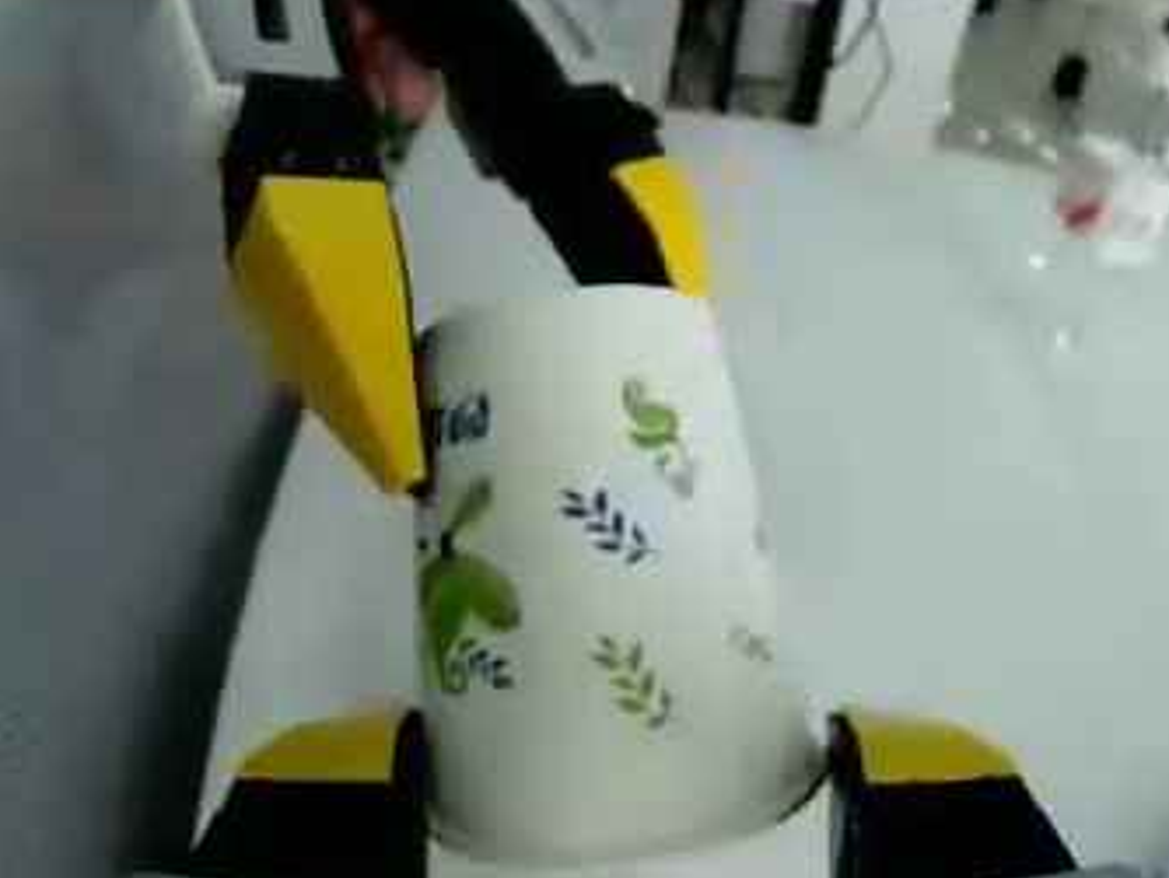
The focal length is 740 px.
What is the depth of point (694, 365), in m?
0.113
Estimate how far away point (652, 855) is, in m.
0.082
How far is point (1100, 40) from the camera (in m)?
3.533
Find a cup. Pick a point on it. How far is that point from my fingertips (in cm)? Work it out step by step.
Where the fingertips would meet: at (686, 696), depth ≈ 12.8 cm
Cup: at (614, 708), depth ≈ 8.8 cm
Ahead = object depth - fingertip depth = 8.8 - 12.8 = -4.0 cm
Right of the fingertips ≈ -1.3 cm
Down from the fingertips ≈ -1.5 cm
Straight-line distance = √(ahead² + right² + down²) = √((-4.0)² + (-1.3)² + (-1.5)²) = 4.5 cm
